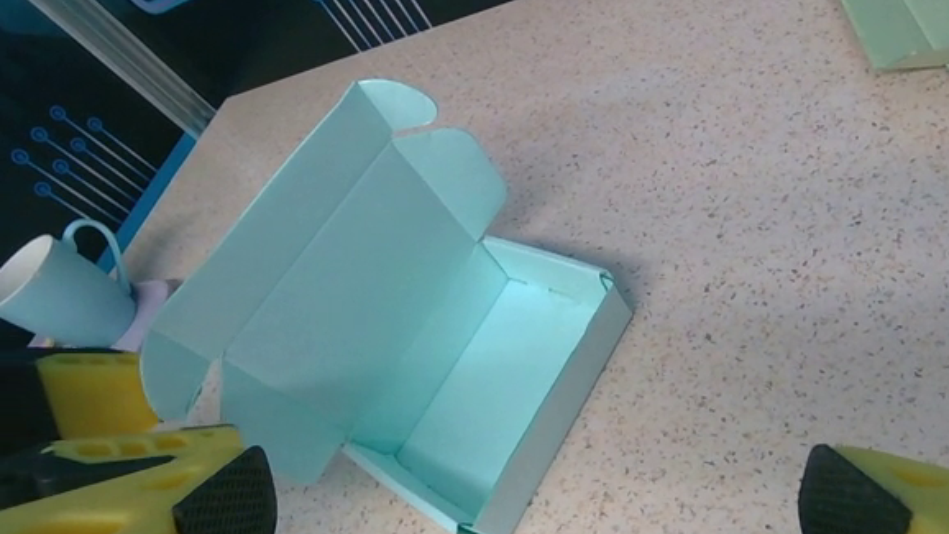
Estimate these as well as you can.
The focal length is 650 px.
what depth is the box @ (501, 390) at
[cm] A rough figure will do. Approximately 39cm
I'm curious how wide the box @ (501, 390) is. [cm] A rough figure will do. Approximately 20cm
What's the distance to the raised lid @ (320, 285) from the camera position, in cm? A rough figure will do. Approximately 32cm
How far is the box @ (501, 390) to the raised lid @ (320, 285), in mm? Approximately 131mm
